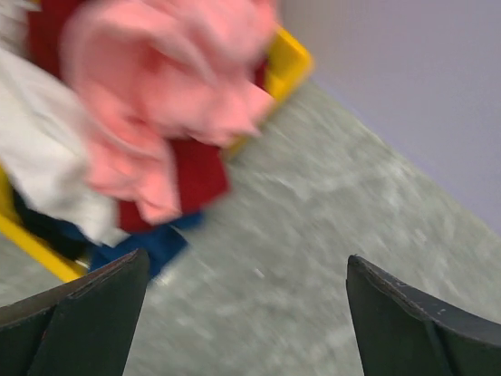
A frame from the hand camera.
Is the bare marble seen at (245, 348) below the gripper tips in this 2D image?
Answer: Yes.
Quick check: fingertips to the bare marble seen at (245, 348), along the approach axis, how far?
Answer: About 62 millimeters.
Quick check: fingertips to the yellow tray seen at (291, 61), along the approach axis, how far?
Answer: About 351 millimeters.
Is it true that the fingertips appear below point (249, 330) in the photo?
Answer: No.
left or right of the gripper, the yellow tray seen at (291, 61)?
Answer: Right.
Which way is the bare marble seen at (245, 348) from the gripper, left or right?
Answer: Left.
